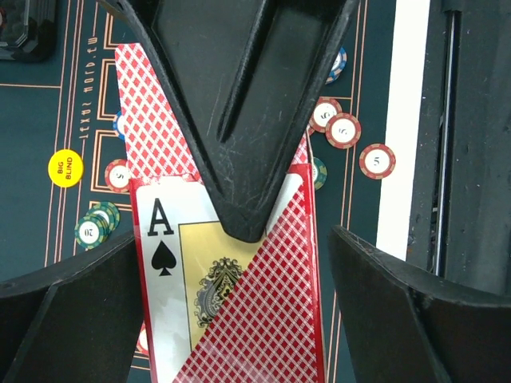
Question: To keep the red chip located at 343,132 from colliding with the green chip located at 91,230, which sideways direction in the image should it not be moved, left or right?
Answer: left

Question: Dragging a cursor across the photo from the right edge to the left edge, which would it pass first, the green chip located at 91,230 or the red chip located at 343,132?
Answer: the red chip

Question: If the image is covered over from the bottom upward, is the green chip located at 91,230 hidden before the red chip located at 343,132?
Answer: yes

